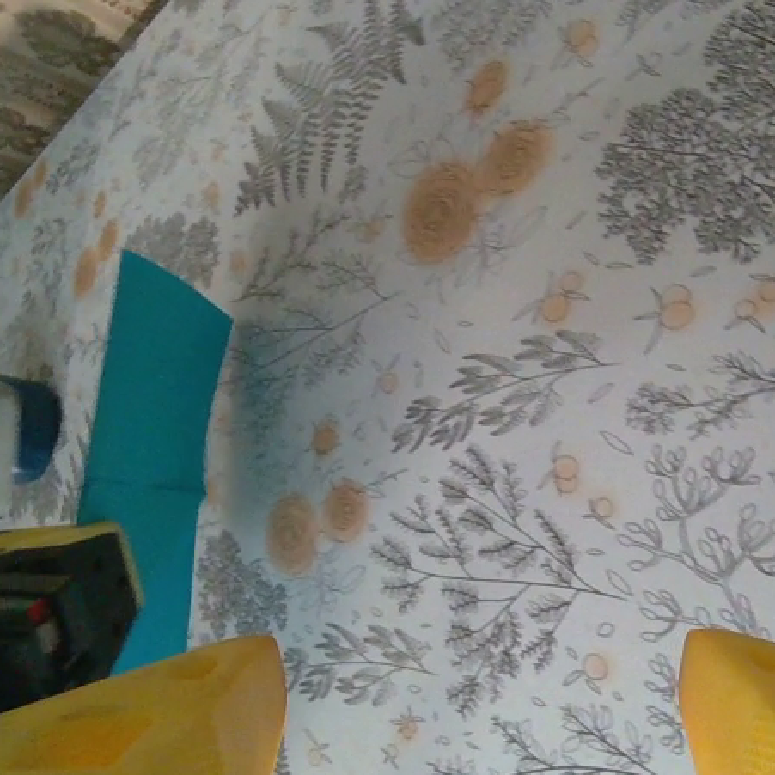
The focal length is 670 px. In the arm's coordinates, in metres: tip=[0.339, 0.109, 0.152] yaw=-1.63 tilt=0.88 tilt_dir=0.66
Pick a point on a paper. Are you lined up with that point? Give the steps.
Paper: at (160, 423)
Going straight down, the gripper lands at: (767, 588)
Error right in the picture ≈ -0.246 m
Error up in the picture ≈ 0.072 m
Picture right, in the arm's axes = (cos(yaw), sin(yaw)) = (cos(-1.63), sin(-1.63)) = (-0.059, -0.998)
Picture up, in the arm's axes = (-sin(yaw), cos(yaw)) = (0.998, -0.059)
Move = error right · picture right + error up · picture up = -0.246 · (-0.059, -0.998) + 0.072 · (0.998, -0.059) = (0.086, 0.241) m
Goal = tip + move = (0.339, 0.109) + (0.086, 0.241) = (0.425, 0.350) m
Length of the move = √(0.086² + 0.241²) = 0.256 m
Lined up (within 0.02 m)? 0.256 ≥ 0.02, so no
